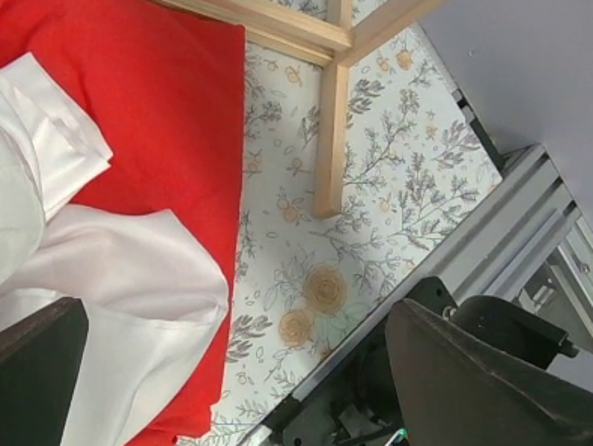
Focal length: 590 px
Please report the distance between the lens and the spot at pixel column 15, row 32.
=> 357 millimetres.
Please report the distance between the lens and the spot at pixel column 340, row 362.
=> 454 millimetres.
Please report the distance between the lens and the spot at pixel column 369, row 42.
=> 456 millimetres.
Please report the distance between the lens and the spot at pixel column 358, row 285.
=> 482 millimetres.
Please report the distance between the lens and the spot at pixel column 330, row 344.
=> 458 millimetres.
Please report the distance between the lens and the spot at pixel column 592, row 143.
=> 596 millimetres.
